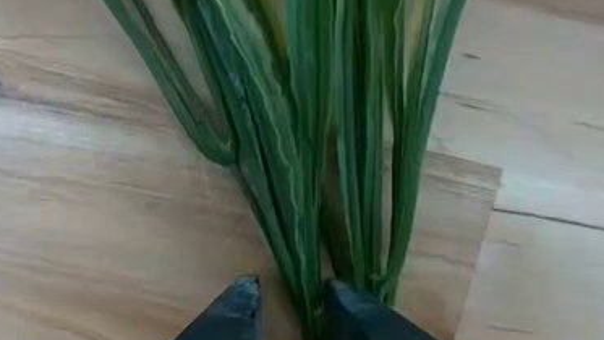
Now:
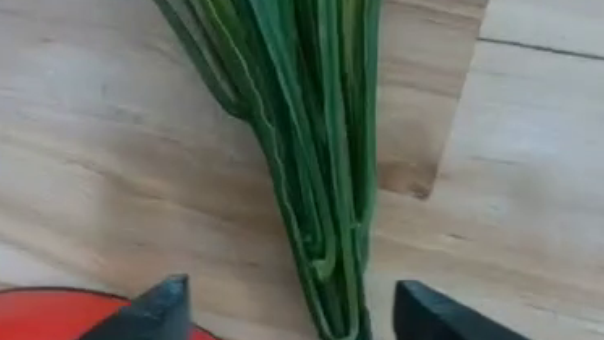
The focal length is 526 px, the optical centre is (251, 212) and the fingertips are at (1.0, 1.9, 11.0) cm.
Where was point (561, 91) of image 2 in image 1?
[576, 262]
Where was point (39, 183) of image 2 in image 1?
out of view
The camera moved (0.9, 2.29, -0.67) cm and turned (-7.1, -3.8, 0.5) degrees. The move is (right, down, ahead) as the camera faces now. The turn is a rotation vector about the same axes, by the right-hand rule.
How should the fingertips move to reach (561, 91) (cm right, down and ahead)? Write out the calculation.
Match in image 1: (576, 262)
Lens distortion: small
Without the rotation = (576, 262) rotated by (7.1, 3.8, -0.5) degrees = (625, 194)
Shift in y = 194 - 91 = 103 px
Pixels from centre = 194 - 212 = -18 px
Depth = (focal length * move down - pixels from centre * move ahead) / shift = (526 * 2.29 - (-18) * (-0.67)) / 103 = (1204.54 - 12.06) / 103 = 1192.48 / 103 = 11.6 cm
Right of the camera = (x - centre x) * depth / focal length = (561 - 251) * 11.6 / 526 = 6.8 cm
Down from the camera = (y - centre y) * depth / focal length = (91 - 212) * 11.6 / 526 = -2.7 cm
From the fingertips = (right, down, depth) - fingertips = (6.8, -2.7, 11.6) - (1.0, 1.9, 11.0) = (5.8, -4.6, 0.6) cm
Between the fingers? no
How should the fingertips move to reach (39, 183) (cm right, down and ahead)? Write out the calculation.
Match in image 1: out of view, so can't triangulate
Estimated depth ≈ 12.5 cm
Right of the camera = (x - centre x) * depth / focal length = (39 - 251) * 12.5 / 526 = -5.0 cm
Down from the camera = (y - centre y) * depth / focal length = (183 - 212) * 12.5 / 526 = -0.7 cm
From the fingertips = (right, down, depth) - fingertips = (-5.0, -0.7, 12.5) - (1.0, 1.9, 11.0) = (-6.0, -2.6, 1.5) cm
Between the fingers? no
